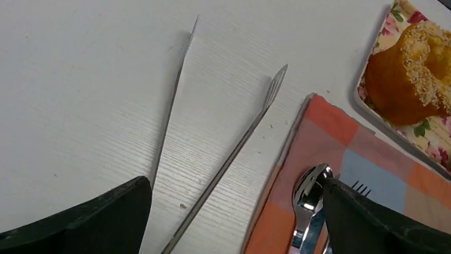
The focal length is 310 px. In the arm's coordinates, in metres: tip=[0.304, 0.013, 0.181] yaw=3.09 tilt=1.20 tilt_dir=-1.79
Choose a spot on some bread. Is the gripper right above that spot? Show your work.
Bread: pixel (422, 78)
Spot straight below the gripper: (173, 211)
Offset right in the image ~ 0.255 m
Offset up in the image ~ 0.152 m
Image right, in the arm's axes = (cos(yaw), sin(yaw)) = (cos(3.09), sin(3.09)) = (-0.999, 0.052)
Image up, in the arm's axes = (-sin(yaw), cos(yaw)) = (-0.052, -0.999)
Move = offset right * image right + offset up * image up = 0.255 * (-0.999, 0.052) + 0.152 * (-0.052, -0.999) = (-0.263, -0.139) m
Target = tip + move = (0.304, 0.013) + (-0.263, -0.139) = (0.041, -0.126) m
Length of the move = sqrt((-0.263)**2 + (-0.139)**2) = 0.297 m
Lined up (within 0.02 m)? 0.297 >= 0.02, so no
